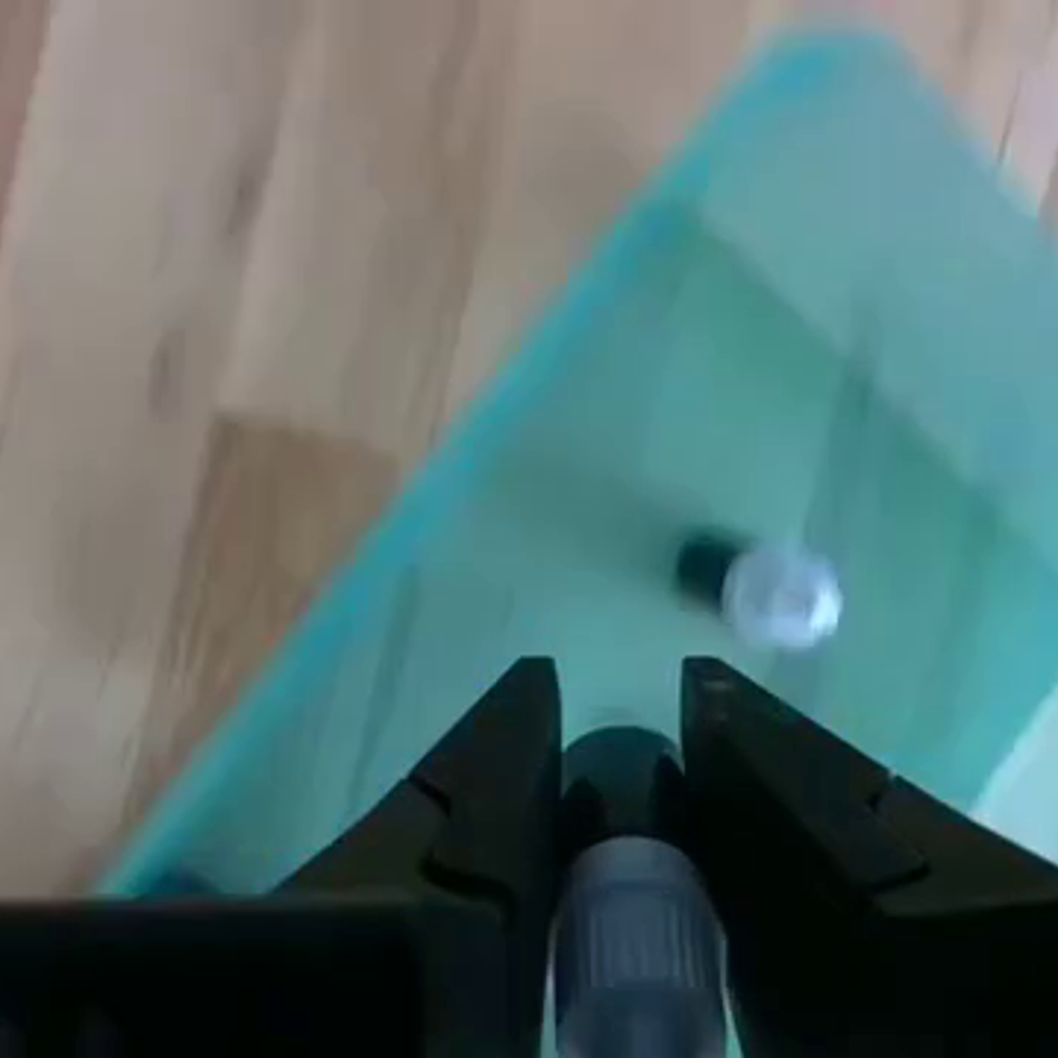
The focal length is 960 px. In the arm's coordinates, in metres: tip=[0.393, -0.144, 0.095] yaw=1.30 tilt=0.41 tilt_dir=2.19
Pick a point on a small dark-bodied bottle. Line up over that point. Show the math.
Small dark-bodied bottle: pixel (612, 780)
Going straight down, the gripper lands at: (462, 597)
Offset right in the image ≈ -0.007 m, ignoring height (the point only appears right of the landing spot because of the viewpoint)
Offset up in the image ≈ -0.005 m
Image right, in the arm's axes = (cos(yaw), sin(yaw)) = (cos(1.30), sin(1.30)) = (0.267, 0.964)
Image up, in the arm's axes = (-sin(yaw), cos(yaw)) = (-0.964, 0.267)
Move = offset right * image right + offset up * image up = -0.007 * (0.267, 0.964) + (-0.005) * (-0.964, 0.267) = (0.003, -0.008) m
Target = tip + move = (0.393, -0.144) + (0.003, -0.008) = (0.396, -0.152) m
Distance to move = sqrt(0.003^2 + (-0.008)^2) = 0.009 m
Already lined up (within 0.02 m)? 0.009 < 0.02, so yes
